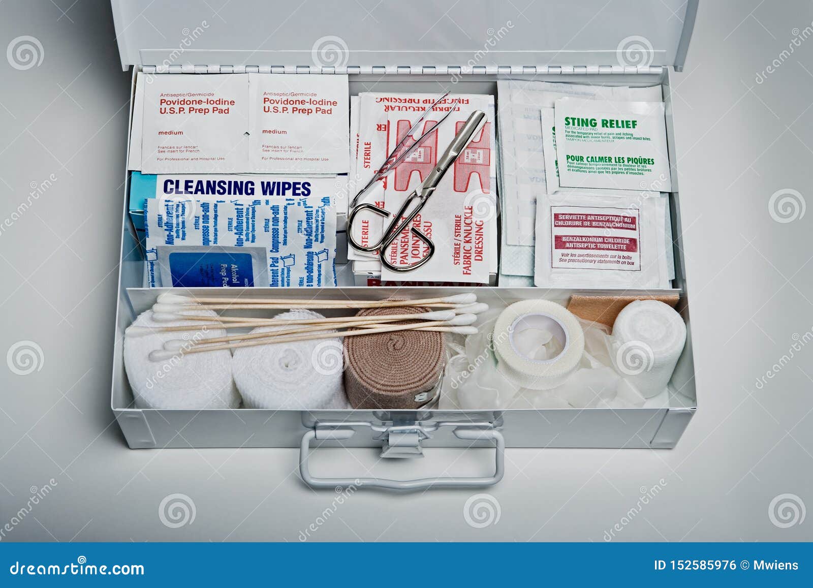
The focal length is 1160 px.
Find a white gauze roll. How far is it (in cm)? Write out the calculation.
Location: (292, 371)
Opposite edges: (232, 372), (342, 370)
Span in pixels = sqrt((342 - 232)^2 + (372 - 370)^2) = 110 px
True span: about 5.2 cm
Depth = focal length * true span / span in pixels = 1160 * 5.2 / 110 = 54.8 cm
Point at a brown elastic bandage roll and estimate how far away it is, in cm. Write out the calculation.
Location: (394, 364)
Opposite edges: (347, 394), (442, 333)
Span in pixels = sqrt((442 - 347)^2 + (394 - 333)^2) = 113 px
True span: about 5.3 cm
Depth = focal length * true span / span in pixels = 1160 * 5.3 / 113 = 54.4 cm
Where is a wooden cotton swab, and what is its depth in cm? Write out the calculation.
Location: (306, 337)
Opposite edges: (150, 356), (464, 315)
Span in pixels = sqrt((464 - 150)^2 + (356 - 315)^2) = 317 px
True span: about 14.9 cm
Depth = focal length * true span / span in pixels = 1160 * 14.9 / 317 = 54.5 cm
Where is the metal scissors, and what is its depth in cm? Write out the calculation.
Location: (415, 195)
Opposite edges: (373, 250), (475, 111)
Span in pixels = sqrt((475 - 373)^2 + (250 - 111)^2) = 172 px
True span: about 8.7 cm
Depth = focal length * true span / span in pixels = 1160 * 8.7 / 172 = 58.7 cm
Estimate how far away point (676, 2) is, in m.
0.58
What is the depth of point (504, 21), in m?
0.59
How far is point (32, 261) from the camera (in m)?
0.61
